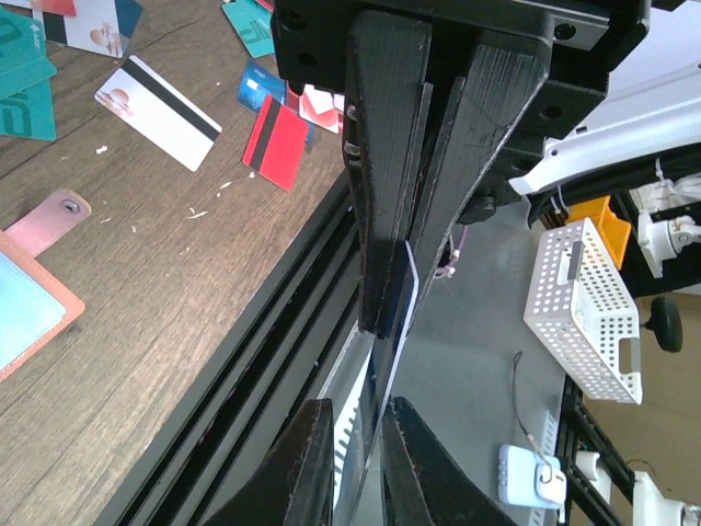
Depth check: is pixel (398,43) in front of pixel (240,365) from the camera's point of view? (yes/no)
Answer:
Yes
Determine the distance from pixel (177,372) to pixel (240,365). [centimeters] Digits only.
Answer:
5.1
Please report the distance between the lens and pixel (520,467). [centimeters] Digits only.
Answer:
56.4
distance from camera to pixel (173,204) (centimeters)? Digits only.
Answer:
33.3
